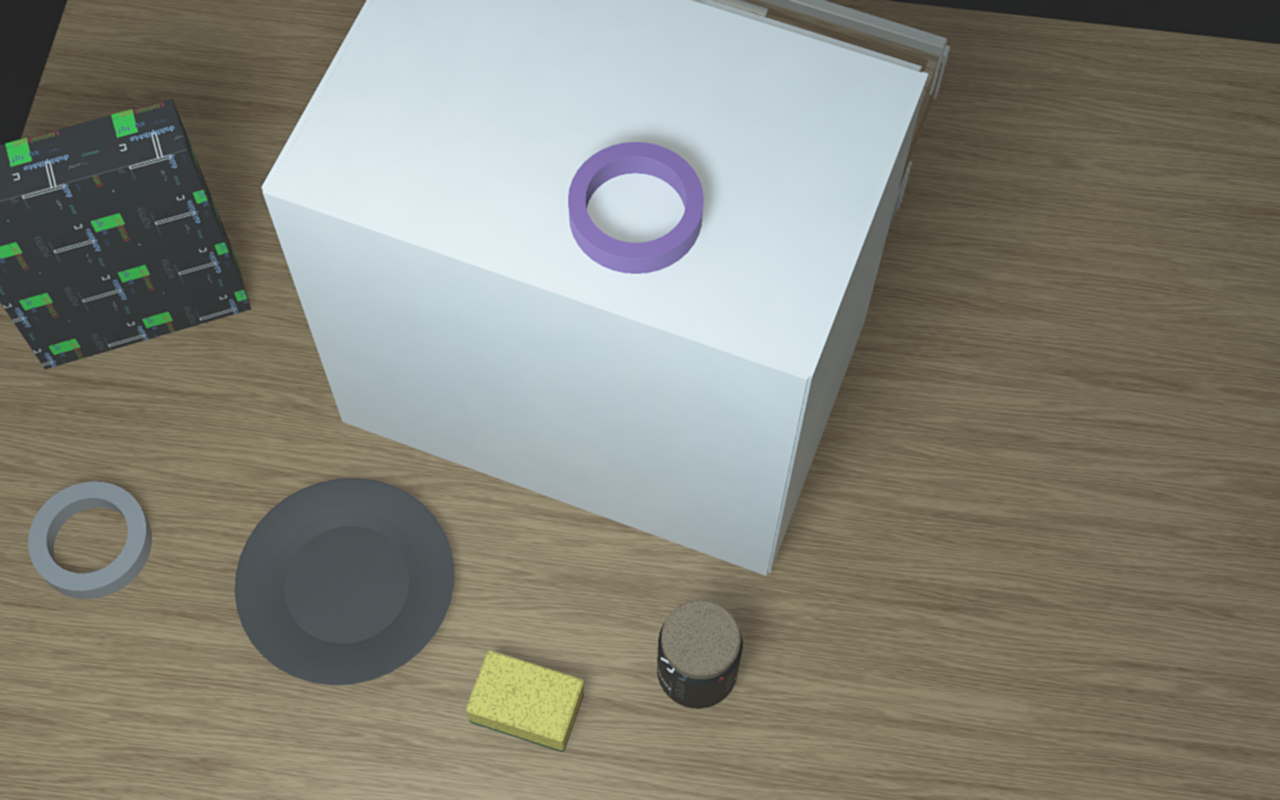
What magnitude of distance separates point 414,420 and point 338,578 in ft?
0.542

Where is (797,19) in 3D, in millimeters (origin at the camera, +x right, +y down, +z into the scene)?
(148, -358, 1667)

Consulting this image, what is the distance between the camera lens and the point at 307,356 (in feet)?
5.819

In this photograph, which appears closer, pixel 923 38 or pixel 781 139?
pixel 781 139

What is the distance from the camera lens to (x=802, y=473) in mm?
1630

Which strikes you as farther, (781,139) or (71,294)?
(71,294)

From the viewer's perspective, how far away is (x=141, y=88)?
1911mm

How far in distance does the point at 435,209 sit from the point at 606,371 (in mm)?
187

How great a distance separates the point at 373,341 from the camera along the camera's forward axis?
5.042 ft

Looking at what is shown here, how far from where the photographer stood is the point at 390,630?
1.645 m

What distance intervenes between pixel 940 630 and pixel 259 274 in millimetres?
770

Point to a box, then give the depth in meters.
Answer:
(111, 236), 1.606 meters

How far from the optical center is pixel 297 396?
1.754 m

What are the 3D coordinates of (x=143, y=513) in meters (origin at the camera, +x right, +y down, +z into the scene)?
(-0.470, 0.107, 1.676)

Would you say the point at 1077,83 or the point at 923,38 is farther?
the point at 1077,83

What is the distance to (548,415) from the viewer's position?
60.43 inches

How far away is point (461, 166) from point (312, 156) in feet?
0.382

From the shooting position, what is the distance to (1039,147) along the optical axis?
1.886 meters
